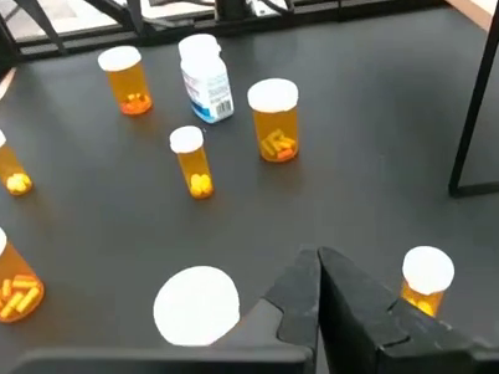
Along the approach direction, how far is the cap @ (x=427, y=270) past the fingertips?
approx. 99 mm
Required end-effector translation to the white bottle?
86 mm to the left, 31 mm up, 340 mm forward
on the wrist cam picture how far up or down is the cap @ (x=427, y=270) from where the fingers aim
64 mm down
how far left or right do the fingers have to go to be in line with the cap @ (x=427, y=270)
74 mm to the right
